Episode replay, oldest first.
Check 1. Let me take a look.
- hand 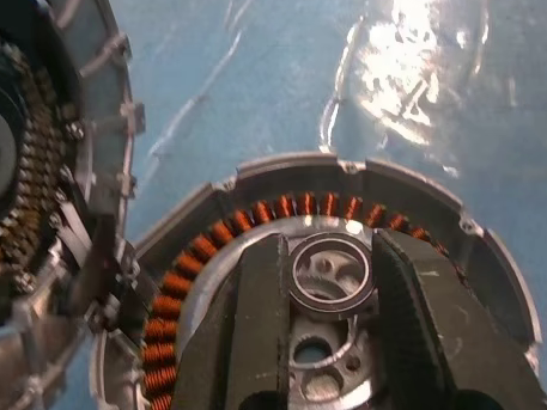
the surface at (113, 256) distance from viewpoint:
10.7 cm.
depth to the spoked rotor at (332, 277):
10.7 cm.
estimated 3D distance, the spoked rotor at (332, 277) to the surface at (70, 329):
5.6 cm.
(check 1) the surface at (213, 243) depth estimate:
12.5 cm.
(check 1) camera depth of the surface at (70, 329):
9.3 cm.
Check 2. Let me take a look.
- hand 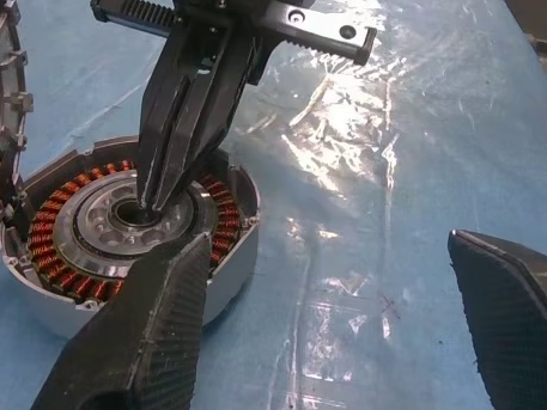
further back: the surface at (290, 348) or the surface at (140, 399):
The surface at (290, 348).
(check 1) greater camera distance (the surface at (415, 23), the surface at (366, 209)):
The surface at (415, 23).
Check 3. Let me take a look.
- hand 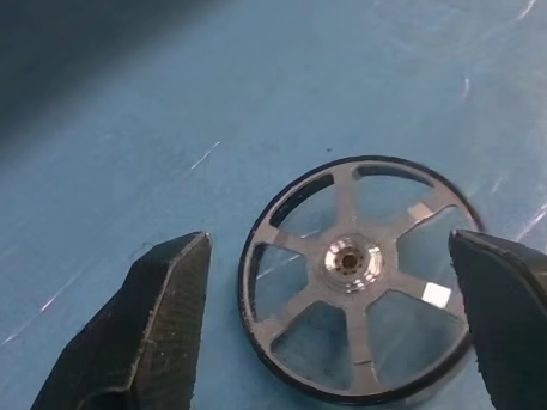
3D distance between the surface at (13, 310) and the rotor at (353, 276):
14.4 cm.
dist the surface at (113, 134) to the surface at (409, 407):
20.1 cm.
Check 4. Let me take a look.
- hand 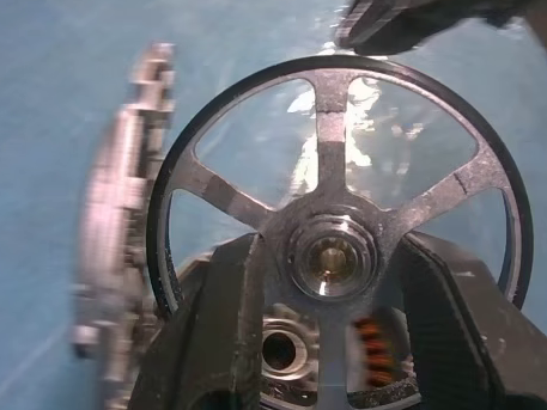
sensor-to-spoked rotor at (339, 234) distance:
9.6 cm.
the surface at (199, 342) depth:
6.5 cm.
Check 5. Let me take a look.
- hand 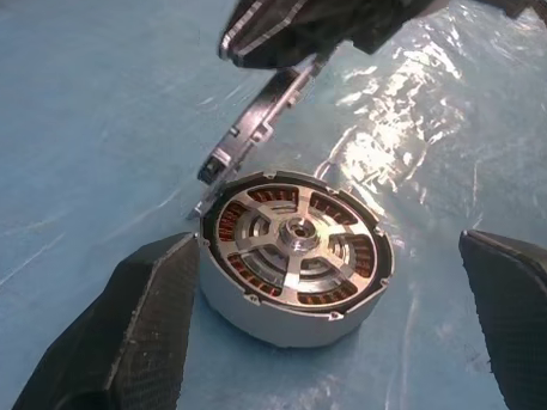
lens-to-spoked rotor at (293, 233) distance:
21.8 cm.
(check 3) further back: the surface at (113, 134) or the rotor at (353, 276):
The surface at (113, 134).
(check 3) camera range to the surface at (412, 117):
23.0 cm.
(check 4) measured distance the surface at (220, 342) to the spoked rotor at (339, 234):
4.0 cm.
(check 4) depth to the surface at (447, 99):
9.7 cm.
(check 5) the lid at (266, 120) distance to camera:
19.6 cm.
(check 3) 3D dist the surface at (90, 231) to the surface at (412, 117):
16.2 cm.
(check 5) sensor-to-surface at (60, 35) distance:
38.7 cm.
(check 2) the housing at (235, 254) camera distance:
16.0 cm.
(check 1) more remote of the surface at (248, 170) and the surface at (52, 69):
The surface at (248, 170).
